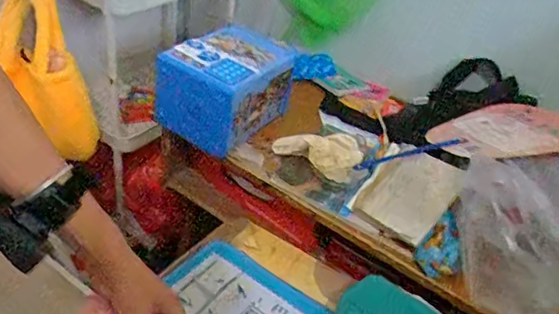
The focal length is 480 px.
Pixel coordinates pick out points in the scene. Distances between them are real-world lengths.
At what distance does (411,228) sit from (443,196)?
56mm

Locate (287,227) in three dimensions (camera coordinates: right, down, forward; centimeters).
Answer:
(1.3, 11.7, 79.8)

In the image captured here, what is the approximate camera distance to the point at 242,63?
0.712m

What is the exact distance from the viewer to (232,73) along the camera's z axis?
2.271ft

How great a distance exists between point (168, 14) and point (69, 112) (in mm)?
449

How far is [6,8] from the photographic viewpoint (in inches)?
31.60

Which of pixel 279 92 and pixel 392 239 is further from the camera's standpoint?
pixel 279 92

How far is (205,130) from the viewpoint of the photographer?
28.89 inches

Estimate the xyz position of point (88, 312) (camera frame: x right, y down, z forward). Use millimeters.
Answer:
(-194, 159, 487)

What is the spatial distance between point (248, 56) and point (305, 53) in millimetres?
324

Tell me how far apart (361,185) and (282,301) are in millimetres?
186

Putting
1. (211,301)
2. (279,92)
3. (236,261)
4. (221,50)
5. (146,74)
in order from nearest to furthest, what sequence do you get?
(211,301) → (236,261) → (221,50) → (279,92) → (146,74)

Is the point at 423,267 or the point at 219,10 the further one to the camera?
the point at 219,10

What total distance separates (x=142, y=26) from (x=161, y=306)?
36.25 inches

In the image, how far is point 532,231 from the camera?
527 millimetres

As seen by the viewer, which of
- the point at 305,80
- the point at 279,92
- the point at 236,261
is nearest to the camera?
the point at 236,261

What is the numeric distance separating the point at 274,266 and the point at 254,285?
0.051 metres

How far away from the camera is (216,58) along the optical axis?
2.386ft

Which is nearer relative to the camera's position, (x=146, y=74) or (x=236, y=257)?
(x=236, y=257)

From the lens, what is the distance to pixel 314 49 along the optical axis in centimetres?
104.8

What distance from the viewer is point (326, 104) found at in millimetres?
925

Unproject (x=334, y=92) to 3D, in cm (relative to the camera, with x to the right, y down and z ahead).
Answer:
(10.5, -12.4, 92.0)

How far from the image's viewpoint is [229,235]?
705 mm
